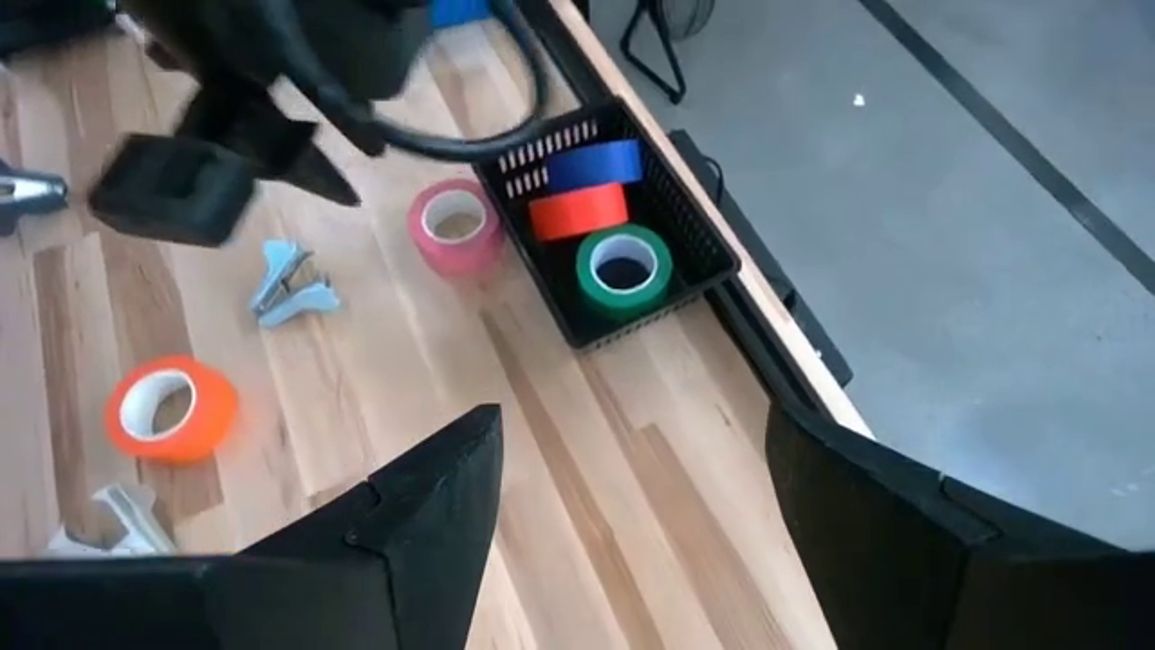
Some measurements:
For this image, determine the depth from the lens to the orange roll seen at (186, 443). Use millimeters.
332
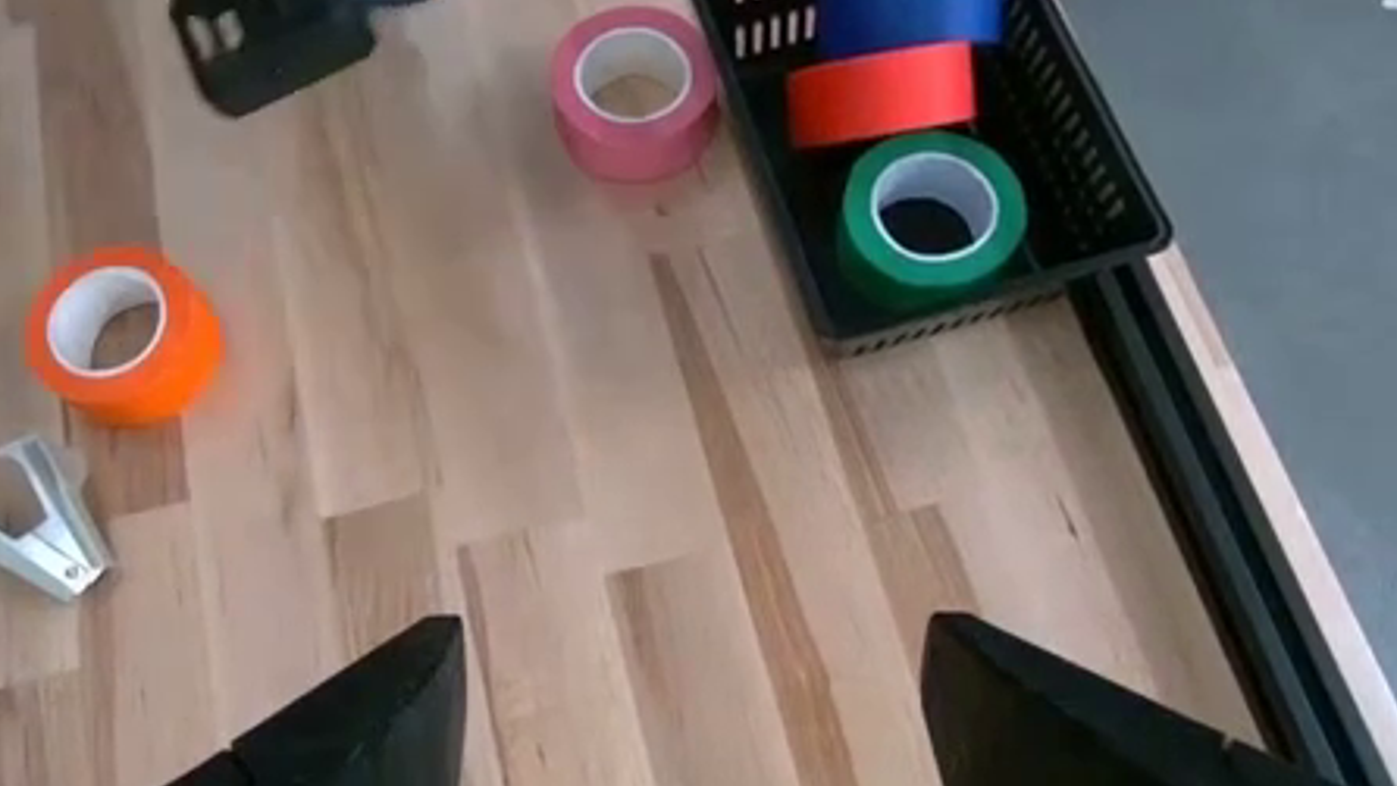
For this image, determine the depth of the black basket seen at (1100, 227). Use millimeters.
328
